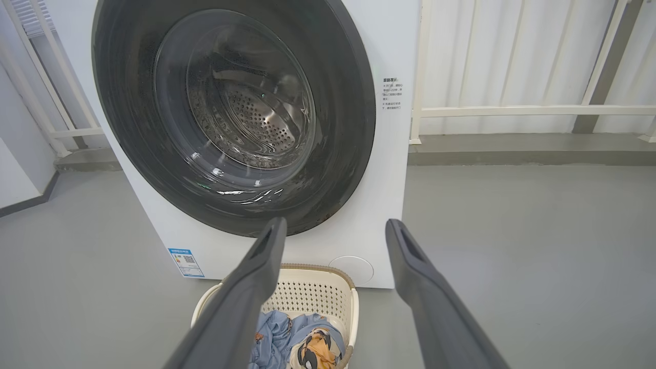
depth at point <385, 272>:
57.1 cm.
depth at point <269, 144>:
50.7 cm.
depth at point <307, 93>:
39.3 cm.
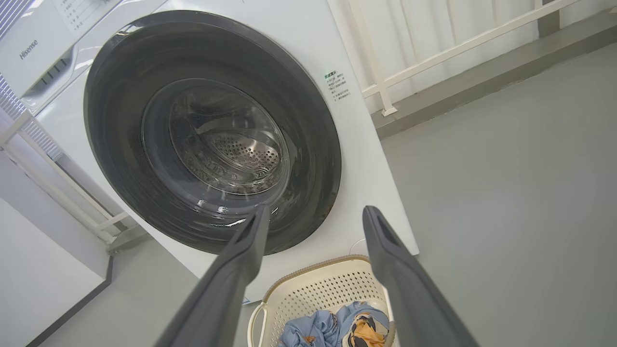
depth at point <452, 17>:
99.8 cm.
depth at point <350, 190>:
48.8 cm.
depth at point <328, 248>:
57.2 cm.
